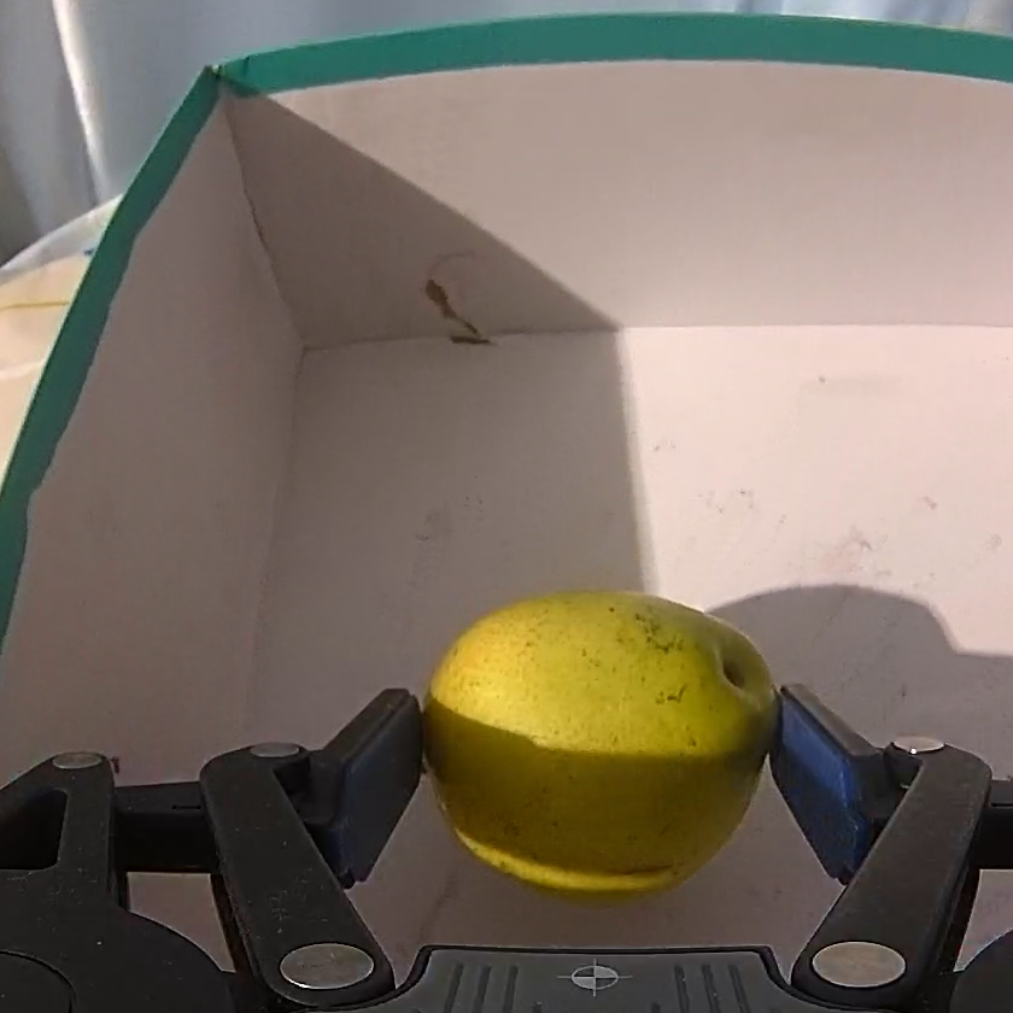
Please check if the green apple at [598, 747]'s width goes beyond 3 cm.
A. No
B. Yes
B.
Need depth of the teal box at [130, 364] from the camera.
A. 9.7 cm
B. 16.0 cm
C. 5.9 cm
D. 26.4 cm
B.
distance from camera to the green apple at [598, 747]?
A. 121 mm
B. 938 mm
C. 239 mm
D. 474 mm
A.
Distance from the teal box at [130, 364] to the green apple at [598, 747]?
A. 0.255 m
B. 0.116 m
B.
